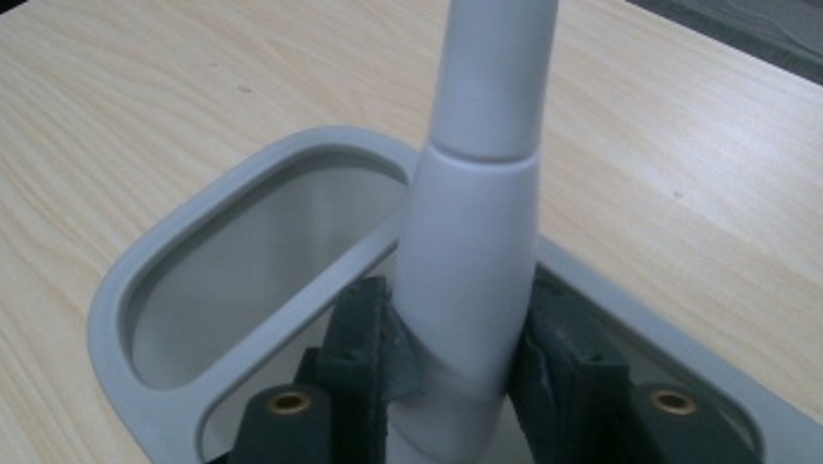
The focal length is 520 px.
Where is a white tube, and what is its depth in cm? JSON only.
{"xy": [469, 233], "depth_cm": 7.7}
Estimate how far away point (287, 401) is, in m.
0.070
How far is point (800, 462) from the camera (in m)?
0.065
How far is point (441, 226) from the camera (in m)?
0.078
